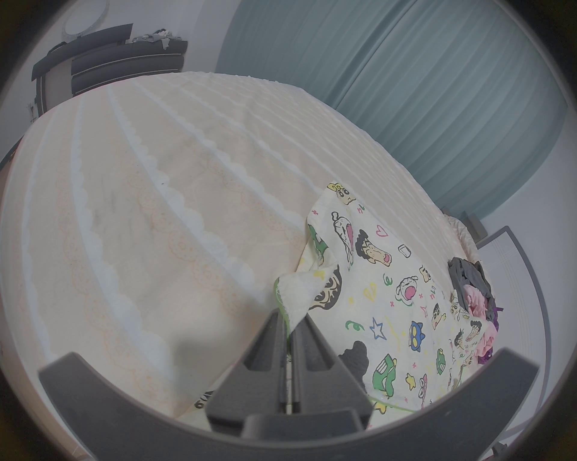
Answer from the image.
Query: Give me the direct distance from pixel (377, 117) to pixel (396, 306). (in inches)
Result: About 56.2 inches.
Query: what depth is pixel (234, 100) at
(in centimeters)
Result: About 28.5 centimeters.
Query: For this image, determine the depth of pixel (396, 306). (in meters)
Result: About 0.152 meters.
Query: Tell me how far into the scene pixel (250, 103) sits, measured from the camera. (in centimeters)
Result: About 30.3 centimeters.
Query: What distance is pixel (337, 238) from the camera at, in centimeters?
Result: About 15.5 centimeters.
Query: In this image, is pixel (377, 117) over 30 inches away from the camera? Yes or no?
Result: Yes.
